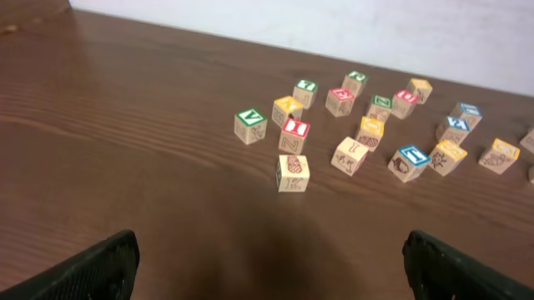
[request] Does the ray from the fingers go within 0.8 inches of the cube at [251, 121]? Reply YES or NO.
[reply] NO.
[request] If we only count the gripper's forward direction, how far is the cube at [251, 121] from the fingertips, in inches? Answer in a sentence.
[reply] Along the tool axis, the cube at [251, 121] sits beyond the tool tip by 10 inches.
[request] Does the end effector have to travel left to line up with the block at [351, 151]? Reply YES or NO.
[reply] NO.
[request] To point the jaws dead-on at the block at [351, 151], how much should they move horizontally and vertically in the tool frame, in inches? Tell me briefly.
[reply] Shift 4 inches to the right and 3 inches down.
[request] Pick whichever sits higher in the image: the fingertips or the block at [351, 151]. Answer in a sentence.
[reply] The block at [351, 151] is higher in the image.
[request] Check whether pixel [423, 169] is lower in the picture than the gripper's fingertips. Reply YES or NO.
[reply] NO.
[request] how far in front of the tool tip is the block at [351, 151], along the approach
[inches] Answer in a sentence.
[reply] Along the tool axis, the block at [351, 151] sits beyond the tool tip by 8 inches.
